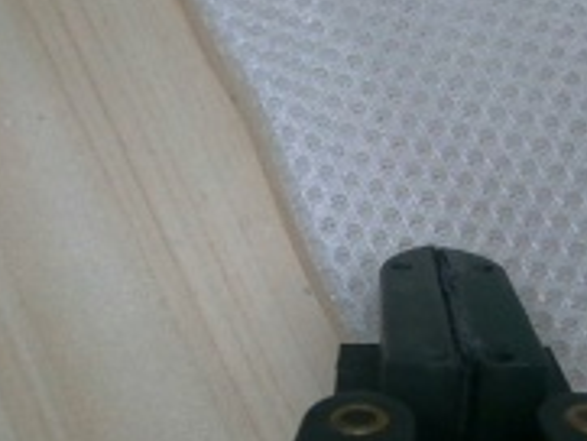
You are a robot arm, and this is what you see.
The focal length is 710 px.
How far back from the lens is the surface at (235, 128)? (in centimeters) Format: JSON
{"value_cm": 12.5}
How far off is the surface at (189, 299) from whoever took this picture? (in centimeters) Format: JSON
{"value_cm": 11.9}
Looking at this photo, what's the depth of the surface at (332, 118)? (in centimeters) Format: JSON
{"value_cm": 12.2}
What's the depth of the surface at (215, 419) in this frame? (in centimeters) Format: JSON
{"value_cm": 11.5}
